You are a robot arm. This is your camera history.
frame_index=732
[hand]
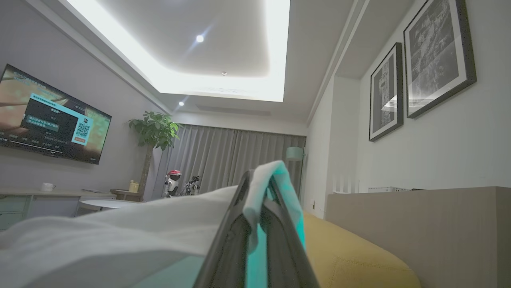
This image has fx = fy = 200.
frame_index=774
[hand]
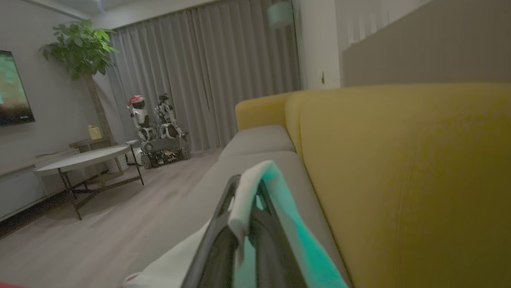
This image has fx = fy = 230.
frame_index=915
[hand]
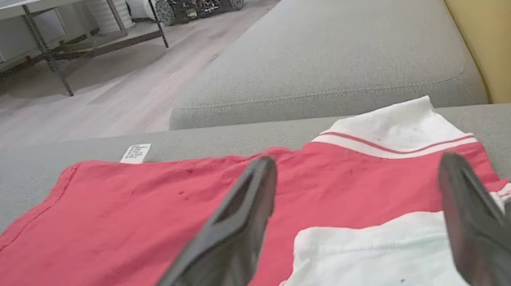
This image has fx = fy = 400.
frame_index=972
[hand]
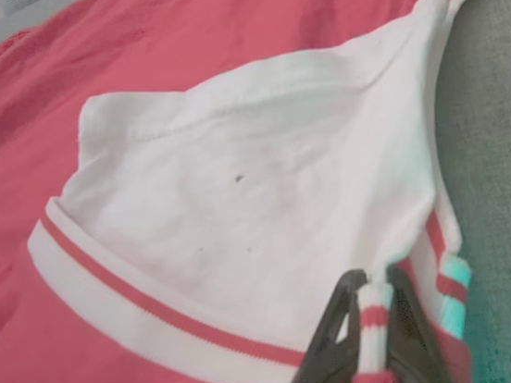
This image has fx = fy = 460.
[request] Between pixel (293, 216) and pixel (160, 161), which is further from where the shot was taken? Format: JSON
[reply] {"answer": "pixel (160, 161)"}
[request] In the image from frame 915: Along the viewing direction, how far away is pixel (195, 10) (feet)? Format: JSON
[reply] {"answer_ft": 11}
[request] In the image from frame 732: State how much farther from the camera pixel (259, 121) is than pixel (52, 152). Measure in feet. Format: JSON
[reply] {"answer_ft": 7}
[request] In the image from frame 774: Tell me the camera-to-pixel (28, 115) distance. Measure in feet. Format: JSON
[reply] {"answer_ft": 7}
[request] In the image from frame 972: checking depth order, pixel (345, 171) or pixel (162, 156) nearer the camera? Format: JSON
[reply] {"answer": "pixel (345, 171)"}
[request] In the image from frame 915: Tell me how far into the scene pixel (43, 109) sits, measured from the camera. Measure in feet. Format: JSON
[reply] {"answer_ft": 7}
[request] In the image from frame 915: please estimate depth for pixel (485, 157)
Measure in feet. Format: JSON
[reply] {"answer_ft": 1}
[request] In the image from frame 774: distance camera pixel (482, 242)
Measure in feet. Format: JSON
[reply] {"answer_ft": 1}
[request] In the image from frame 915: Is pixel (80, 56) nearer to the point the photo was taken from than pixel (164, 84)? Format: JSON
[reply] {"answer": false}
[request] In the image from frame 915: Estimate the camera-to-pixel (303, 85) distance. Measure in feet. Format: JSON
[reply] {"answer_ft": 2}
